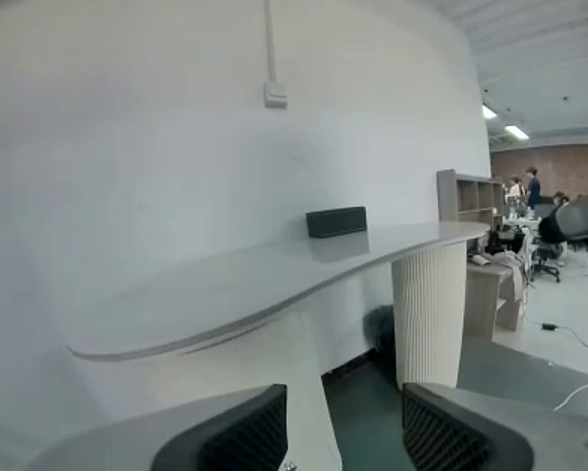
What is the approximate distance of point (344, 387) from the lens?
3.071 ft

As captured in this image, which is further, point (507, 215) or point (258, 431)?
point (507, 215)

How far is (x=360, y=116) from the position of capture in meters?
1.06

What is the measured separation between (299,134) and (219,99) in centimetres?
33.6

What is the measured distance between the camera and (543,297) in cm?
149.8

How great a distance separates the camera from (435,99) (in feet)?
4.29

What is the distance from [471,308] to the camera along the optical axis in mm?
1108

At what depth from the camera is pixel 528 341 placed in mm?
1057

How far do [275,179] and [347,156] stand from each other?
0.37 m

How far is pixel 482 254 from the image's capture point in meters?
1.16

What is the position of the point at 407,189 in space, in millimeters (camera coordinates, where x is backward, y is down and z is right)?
(-1188, -282, 629)

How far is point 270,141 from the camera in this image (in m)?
0.90

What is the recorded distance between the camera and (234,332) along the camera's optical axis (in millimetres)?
241

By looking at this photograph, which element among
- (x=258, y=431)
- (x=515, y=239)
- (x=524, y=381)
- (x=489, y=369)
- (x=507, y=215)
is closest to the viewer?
(x=258, y=431)

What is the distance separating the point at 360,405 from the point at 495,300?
3.340ft

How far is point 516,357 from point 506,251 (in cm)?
69.6

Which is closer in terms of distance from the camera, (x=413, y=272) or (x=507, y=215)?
(x=413, y=272)

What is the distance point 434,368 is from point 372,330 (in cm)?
37.4

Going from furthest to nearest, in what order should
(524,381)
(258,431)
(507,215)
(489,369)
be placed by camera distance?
(507,215)
(489,369)
(524,381)
(258,431)

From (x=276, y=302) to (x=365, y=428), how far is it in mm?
844

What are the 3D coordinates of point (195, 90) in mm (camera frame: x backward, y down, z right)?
(-793, -536, -376)

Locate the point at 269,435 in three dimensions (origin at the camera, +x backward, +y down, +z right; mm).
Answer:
(-67, 75, -14)

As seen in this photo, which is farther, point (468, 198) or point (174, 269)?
point (468, 198)
